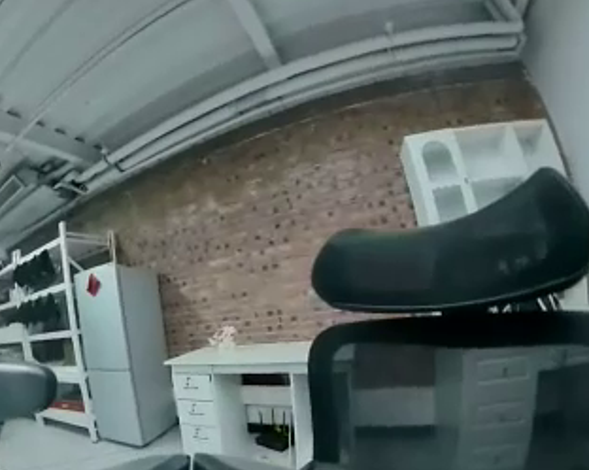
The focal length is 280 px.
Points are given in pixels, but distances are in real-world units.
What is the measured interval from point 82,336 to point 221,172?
177.6cm

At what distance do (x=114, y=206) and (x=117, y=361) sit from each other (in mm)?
1627

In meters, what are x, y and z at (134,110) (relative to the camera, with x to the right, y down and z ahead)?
(-1.247, -1.137, 2.177)

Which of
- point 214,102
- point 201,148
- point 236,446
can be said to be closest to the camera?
point 236,446

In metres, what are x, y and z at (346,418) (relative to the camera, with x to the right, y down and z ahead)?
(0.104, 0.290, 0.424)

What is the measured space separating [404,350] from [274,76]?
193.1 cm

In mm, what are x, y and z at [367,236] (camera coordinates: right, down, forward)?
(109, 1, 455)

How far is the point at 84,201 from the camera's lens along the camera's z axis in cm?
262.5

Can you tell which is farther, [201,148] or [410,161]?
[201,148]

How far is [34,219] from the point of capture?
105.10 inches

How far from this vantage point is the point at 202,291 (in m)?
2.202

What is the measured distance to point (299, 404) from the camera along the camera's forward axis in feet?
4.792

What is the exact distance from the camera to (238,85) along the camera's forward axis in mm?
1935

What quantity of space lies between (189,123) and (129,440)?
252.7 cm

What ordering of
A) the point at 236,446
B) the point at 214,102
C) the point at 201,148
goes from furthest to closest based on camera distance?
the point at 201,148
the point at 214,102
the point at 236,446

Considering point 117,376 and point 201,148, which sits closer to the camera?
point 117,376

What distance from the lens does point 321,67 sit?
192.4 centimetres

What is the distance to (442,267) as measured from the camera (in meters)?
0.359

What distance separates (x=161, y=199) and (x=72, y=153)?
3.047 ft

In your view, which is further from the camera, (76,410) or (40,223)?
(40,223)

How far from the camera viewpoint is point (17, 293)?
1986 mm

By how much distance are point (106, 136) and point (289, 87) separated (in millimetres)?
1693

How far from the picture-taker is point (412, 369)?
40.1 centimetres
